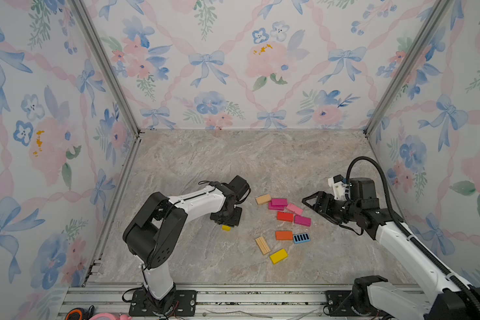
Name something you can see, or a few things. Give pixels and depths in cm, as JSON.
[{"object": "magenta block on pile", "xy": [280, 204], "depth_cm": 96.3}, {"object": "yellow block", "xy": [282, 254], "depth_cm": 85.2}, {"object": "aluminium front rail", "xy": [298, 306], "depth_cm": 76.8}, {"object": "striped natural wood block", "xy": [263, 246], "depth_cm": 86.1}, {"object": "red block", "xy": [283, 216], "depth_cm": 94.6}, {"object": "magenta block flat", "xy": [299, 219], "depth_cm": 93.5}]
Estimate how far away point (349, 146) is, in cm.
118.8
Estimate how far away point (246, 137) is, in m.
1.216
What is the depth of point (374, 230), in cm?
58.9
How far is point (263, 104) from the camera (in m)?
1.161
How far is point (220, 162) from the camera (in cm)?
110.9
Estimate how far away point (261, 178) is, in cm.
106.3
